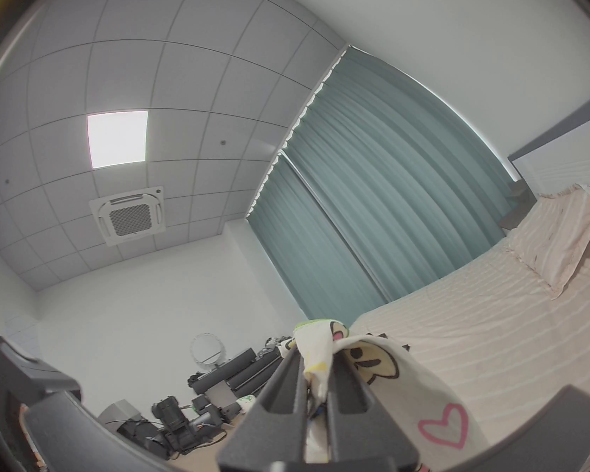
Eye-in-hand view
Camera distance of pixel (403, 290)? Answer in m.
It's about 1.755 m away.
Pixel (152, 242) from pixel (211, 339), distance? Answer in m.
Estimated: 1.824 m.
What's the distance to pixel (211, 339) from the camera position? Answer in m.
I'd say 2.449 m.
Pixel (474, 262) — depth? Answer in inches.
Roughly 37.6 in from the viewpoint.
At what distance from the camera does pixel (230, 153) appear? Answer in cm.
Roughly 222.7 cm.
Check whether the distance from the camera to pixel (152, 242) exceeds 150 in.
no
